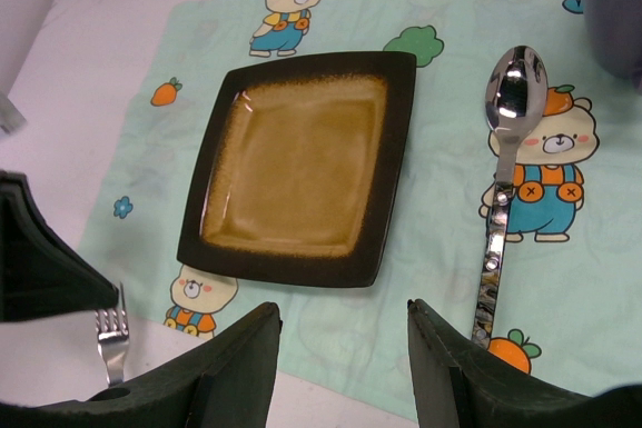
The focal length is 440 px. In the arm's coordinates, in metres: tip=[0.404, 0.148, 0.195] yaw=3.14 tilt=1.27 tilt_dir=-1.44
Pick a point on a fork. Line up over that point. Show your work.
Fork: at (112, 321)
Going straight down, the gripper lands at: (448, 364)
Gap right in the picture ≈ -0.296 m
Gap up in the picture ≈ 0.052 m
Picture right, in the arm's axes = (cos(yaw), sin(yaw)) = (cos(3.14), sin(3.14)) = (-1.000, 0.002)
Picture up, in the arm's axes = (-sin(yaw), cos(yaw)) = (-0.002, -1.000)
Move = gap right × picture right + gap up × picture up = -0.296 × (-1.000, 0.002) + 0.052 × (-0.002, -1.000) = (0.296, -0.053) m
Goal = tip + move = (0.404, 0.148) + (0.296, -0.053) = (0.700, 0.095) m
Distance to move = √(0.296² + (-0.053)²) = 0.301 m
Lined up to begin with (within 0.02 m)? 0.301 ≥ 0.02, so no
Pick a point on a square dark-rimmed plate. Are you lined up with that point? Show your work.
Square dark-rimmed plate: at (295, 182)
Going straight down, the gripper lands at: (448, 364)
Gap right in the picture ≈ -0.114 m
Gap up in the picture ≈ 0.156 m
Picture right, in the arm's axes = (cos(yaw), sin(yaw)) = (cos(3.14), sin(3.14)) = (-1.000, 0.002)
Picture up, in the arm's axes = (-sin(yaw), cos(yaw)) = (-0.002, -1.000)
Move = gap right × picture right + gap up × picture up = -0.114 × (-1.000, 0.002) + 0.156 × (-0.002, -1.000) = (0.114, -0.156) m
Goal = tip + move = (0.404, 0.148) + (0.114, -0.156) = (0.518, -0.008) m
Distance to move = √(0.114² + (-0.156)²) = 0.193 m
Lined up (within 0.02 m)? 0.193 ≥ 0.02, so no
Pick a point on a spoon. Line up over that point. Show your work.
Spoon: at (515, 99)
Going straight down, the gripper lands at: (448, 364)
Gap right in the picture ≈ 0.068 m
Gap up in the picture ≈ 0.171 m
Picture right, in the arm's axes = (cos(yaw), sin(yaw)) = (cos(3.14), sin(3.14)) = (-1.000, 0.002)
Picture up, in the arm's axes = (-sin(yaw), cos(yaw)) = (-0.002, -1.000)
Move = gap right × picture right + gap up × picture up = 0.068 × (-1.000, 0.002) + 0.171 × (-0.002, -1.000) = (-0.068, -0.171) m
Goal = tip + move = (0.404, 0.148) + (-0.068, -0.171) = (0.336, -0.023) m
Distance to move = √((-0.068)² + (-0.171)²) = 0.184 m
Lined up to begin with (within 0.02 m)? 0.184 ≥ 0.02, so no
